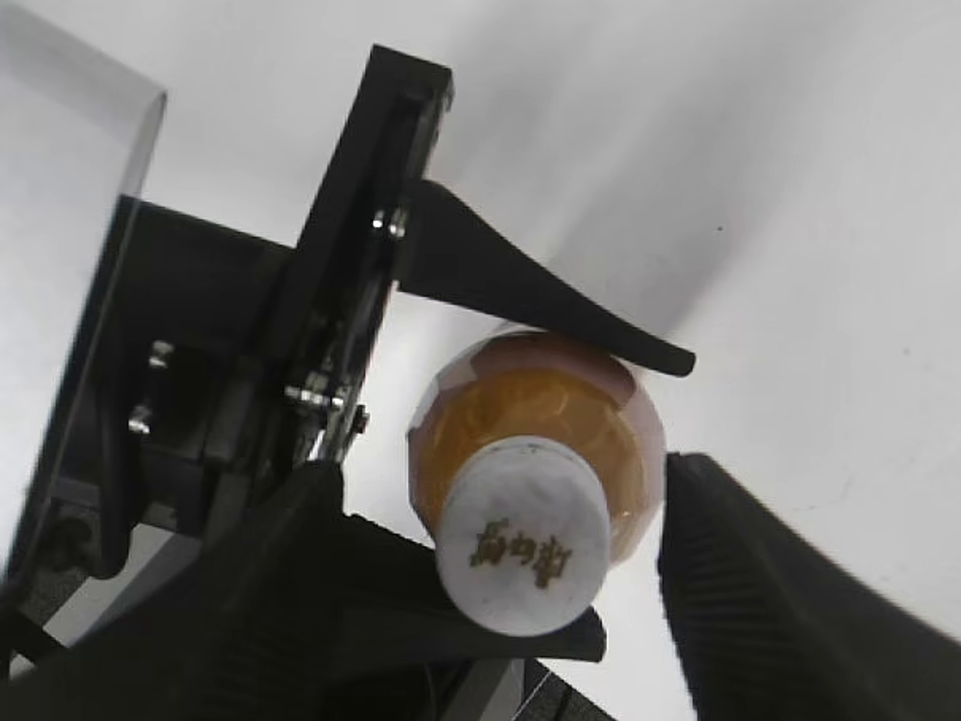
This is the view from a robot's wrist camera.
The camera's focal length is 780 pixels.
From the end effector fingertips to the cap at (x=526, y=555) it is 8mm.
